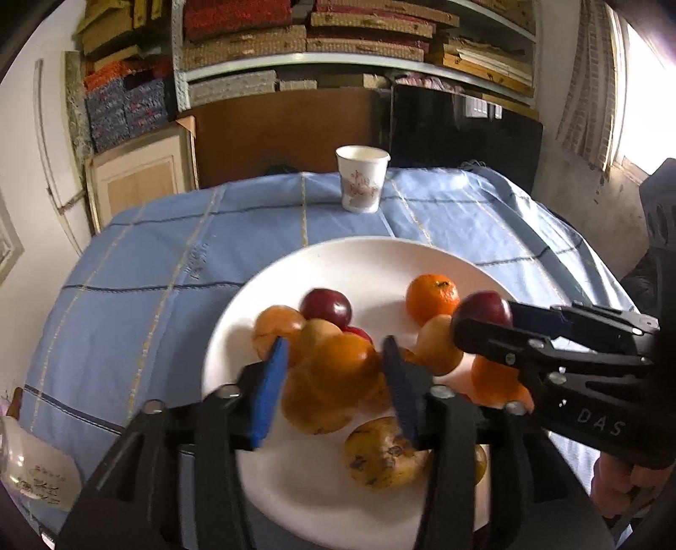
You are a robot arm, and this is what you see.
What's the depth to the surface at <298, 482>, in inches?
5

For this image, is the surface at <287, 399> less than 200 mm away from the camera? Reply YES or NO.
YES

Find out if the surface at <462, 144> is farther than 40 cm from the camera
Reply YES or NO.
YES

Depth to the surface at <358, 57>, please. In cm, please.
82

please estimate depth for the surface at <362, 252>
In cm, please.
25

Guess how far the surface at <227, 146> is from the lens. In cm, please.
96

